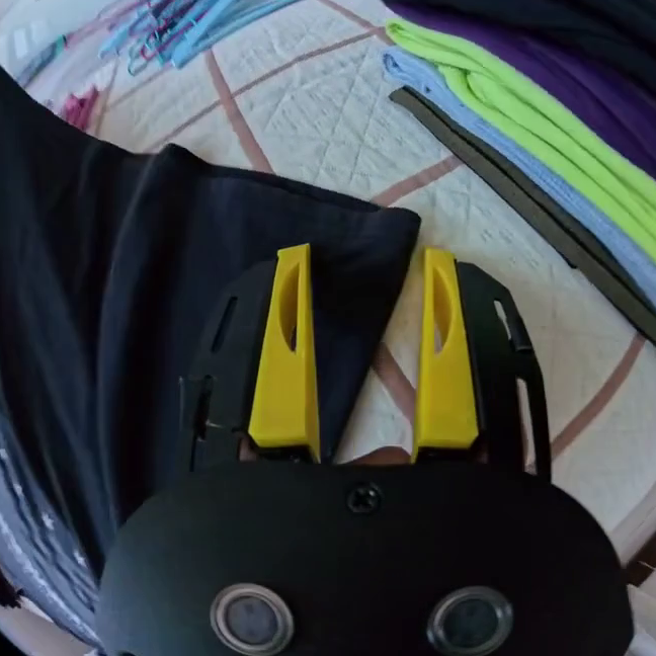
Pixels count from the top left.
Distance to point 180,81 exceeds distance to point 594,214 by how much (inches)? 5.0 inches
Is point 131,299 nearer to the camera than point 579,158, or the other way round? Point 579,158
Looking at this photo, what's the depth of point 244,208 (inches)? 6.6 inches
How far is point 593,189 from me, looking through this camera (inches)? 3.7 inches
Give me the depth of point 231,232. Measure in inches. 6.6 inches
